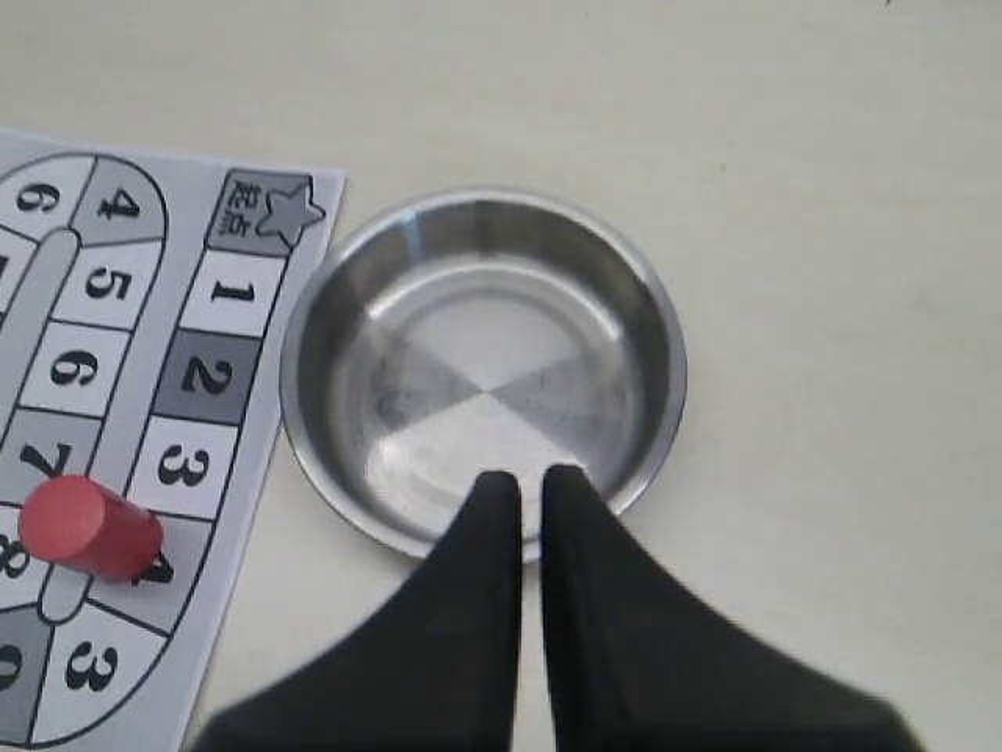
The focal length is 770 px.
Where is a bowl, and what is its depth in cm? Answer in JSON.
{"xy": [486, 329], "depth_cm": 39.4}
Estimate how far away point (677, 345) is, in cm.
34.4
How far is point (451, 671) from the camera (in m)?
0.063
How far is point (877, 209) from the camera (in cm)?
42.2
